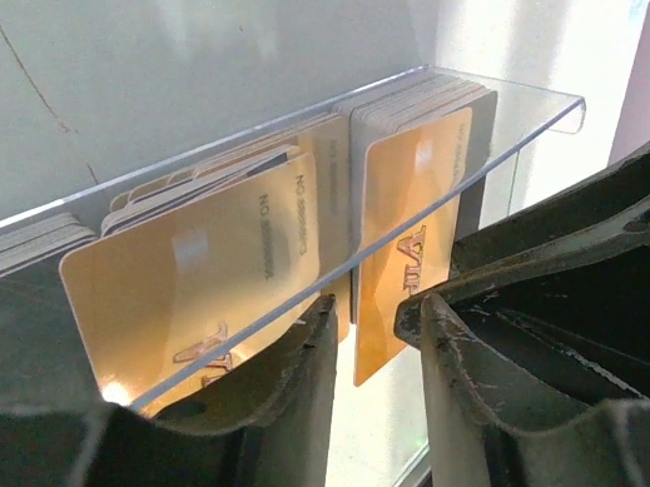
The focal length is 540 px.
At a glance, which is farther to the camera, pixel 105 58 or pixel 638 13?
pixel 638 13

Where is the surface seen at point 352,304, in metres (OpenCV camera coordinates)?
(0.009, 0.019, 0.171)

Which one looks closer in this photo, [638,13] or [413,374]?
[413,374]

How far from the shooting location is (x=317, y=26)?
0.153 metres

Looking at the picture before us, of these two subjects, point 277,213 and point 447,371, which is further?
point 277,213

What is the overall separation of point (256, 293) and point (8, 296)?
54 millimetres

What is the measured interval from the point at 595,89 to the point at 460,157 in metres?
0.252

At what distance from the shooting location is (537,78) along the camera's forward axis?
28.2cm

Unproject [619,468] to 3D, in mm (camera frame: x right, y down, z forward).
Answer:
(18, 14, 30)

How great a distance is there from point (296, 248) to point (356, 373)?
0.194ft

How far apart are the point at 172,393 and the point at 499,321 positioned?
83 mm

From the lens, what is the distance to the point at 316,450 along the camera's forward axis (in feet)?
0.330

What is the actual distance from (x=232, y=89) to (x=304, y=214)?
37mm

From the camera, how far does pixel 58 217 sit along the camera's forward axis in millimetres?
120

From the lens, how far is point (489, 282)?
137 millimetres

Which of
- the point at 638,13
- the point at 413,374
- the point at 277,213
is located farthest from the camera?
the point at 638,13

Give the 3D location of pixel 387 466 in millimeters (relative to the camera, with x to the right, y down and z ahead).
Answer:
(38, 135, 323)

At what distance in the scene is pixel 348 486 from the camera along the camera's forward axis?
0.954 ft

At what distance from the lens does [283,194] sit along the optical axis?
136 millimetres

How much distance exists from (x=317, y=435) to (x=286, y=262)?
51mm

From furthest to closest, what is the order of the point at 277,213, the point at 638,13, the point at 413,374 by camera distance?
the point at 638,13 > the point at 413,374 > the point at 277,213

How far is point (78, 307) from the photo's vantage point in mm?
107

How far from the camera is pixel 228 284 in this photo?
0.432 feet
